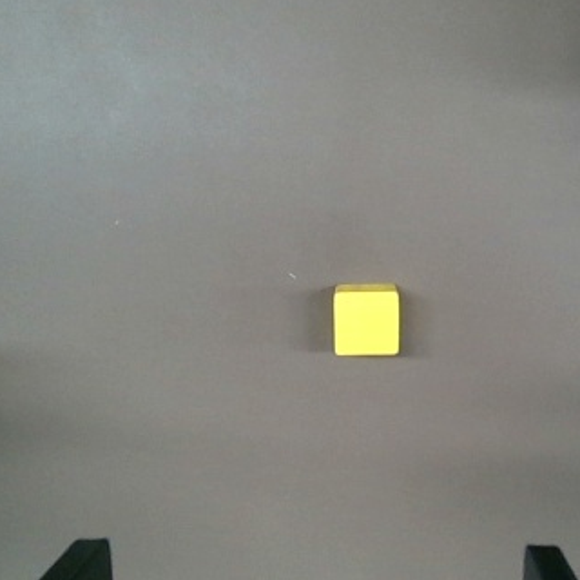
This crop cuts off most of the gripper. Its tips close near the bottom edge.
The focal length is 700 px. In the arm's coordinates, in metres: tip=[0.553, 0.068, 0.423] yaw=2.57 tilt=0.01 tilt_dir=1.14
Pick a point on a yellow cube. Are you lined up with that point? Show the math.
Yellow cube: at (363, 305)
Going straight down, the gripper lands at: (351, 322)
Gap right in the image: about 0.009 m
Gap up in the image: about 0.013 m
Image right, in the arm's axes = (cos(yaw), sin(yaw)) = (cos(2.57), sin(2.57)) = (-0.841, 0.541)
Image up, in the arm's axes = (-sin(yaw), cos(yaw)) = (-0.541, -0.841)
Move = gap right * image right + gap up * image up = 0.009 * (-0.841, 0.541) + 0.013 * (-0.541, -0.841) = (-0.015, -0.006) m
Target = tip + move = (0.553, 0.068) + (-0.015, -0.006) = (0.538, 0.062) m
Length of the move = sqrt((-0.015)^2 + (-0.006)^2) = 0.016 m
Lined up (within 0.02 m)? 0.016 < 0.02, so yes
